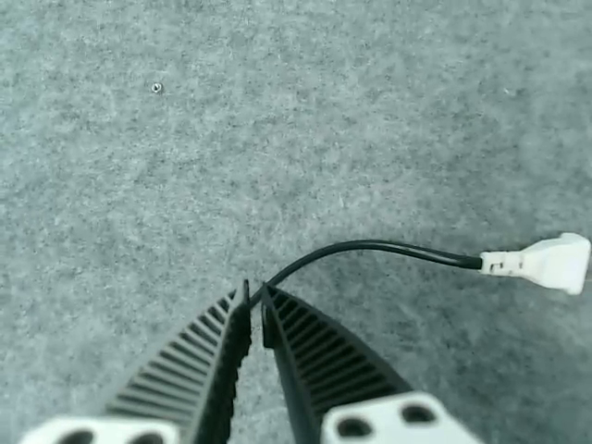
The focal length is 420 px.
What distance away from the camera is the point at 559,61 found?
17.9 cm

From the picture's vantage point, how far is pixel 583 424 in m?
0.152

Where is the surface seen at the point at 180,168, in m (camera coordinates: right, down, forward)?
(-0.044, -0.021, 0.177)

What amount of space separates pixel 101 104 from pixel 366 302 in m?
0.142

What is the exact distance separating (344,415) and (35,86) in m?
0.195

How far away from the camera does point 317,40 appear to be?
18.9cm

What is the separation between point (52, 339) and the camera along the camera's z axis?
6.41 inches

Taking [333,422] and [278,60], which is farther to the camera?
[278,60]

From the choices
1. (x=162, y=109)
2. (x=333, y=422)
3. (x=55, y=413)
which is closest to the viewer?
(x=333, y=422)

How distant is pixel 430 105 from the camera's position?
178mm

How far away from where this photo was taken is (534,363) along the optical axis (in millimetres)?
157

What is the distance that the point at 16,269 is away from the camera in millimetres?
170

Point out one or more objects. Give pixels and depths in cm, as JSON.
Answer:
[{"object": "plug", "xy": [546, 262], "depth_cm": 15.4}]

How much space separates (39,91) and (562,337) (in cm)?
24.0

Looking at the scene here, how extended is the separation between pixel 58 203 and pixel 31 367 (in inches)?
2.54

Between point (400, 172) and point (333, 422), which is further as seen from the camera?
point (400, 172)

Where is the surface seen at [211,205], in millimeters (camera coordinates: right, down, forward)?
(-31, -5, 172)

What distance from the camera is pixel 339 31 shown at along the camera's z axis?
19.0cm
